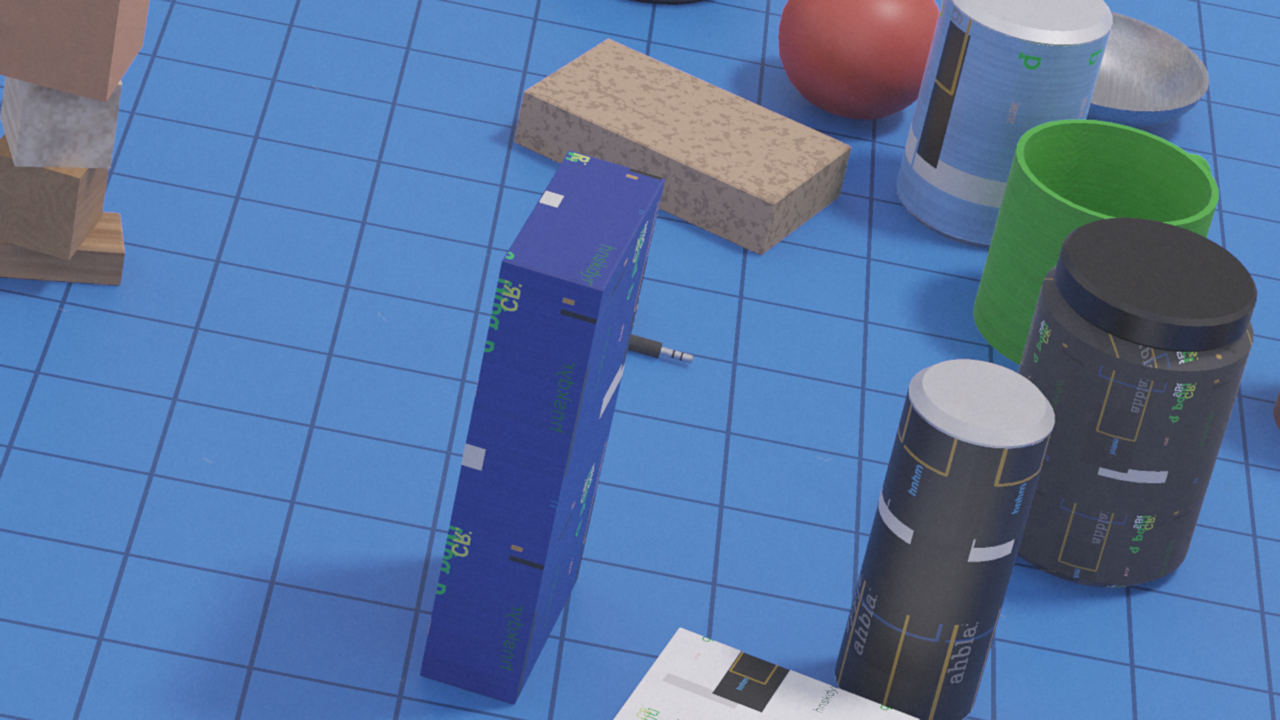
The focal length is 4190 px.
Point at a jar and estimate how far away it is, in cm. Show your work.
Position in the image: (1132, 396)
Edges: (1071, 580), (1172, 225)
Apparent span = √((1172 - 1071)² + (580 - 225)²) = 369 px
Real span ≈ 14.3 cm
Distance from the camera = focal length × real span / apparent span = 4190 × 14.3 / 369 = 162.4 cm
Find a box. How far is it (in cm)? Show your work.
Position in the image: (540, 424)
Edges: (479, 693), (596, 159)
Apparent span = √((596 - 479)² + (693 - 159)²) = 547 px
Real span ≈ 19.6 cm
Distance from the camera = focal length × real span / apparent span = 4190 × 19.6 / 547 = 150.1 cm
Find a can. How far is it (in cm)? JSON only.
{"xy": [993, 102], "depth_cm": 181.1}
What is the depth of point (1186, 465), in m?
1.61
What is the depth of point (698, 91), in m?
1.87
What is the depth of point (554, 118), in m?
1.84
